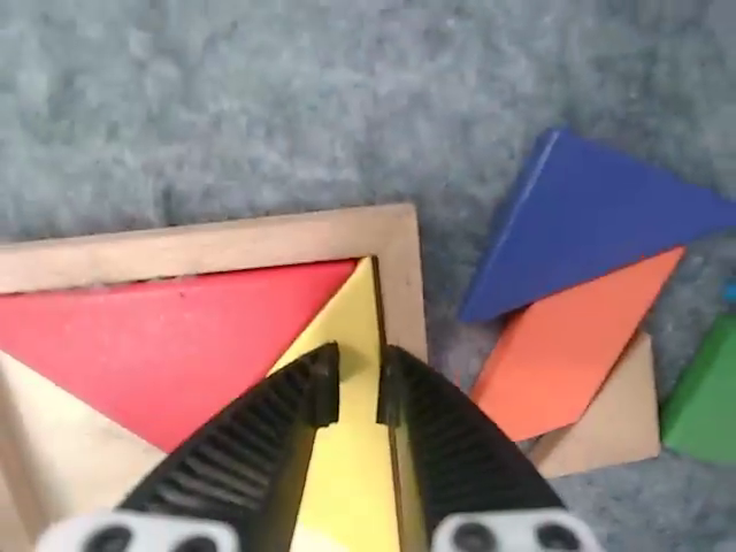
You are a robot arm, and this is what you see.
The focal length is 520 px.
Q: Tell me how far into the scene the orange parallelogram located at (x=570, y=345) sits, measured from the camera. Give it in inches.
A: Approximately 4.8 inches.
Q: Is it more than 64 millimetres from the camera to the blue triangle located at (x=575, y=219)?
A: Yes.
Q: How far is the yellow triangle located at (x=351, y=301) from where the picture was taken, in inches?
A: Approximately 4.6 inches.
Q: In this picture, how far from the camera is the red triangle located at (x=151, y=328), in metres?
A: Approximately 0.119 metres.
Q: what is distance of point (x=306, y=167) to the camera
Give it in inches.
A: Approximately 4.6 inches.
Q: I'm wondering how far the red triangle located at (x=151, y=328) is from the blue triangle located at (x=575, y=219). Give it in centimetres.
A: Approximately 9.7 centimetres.
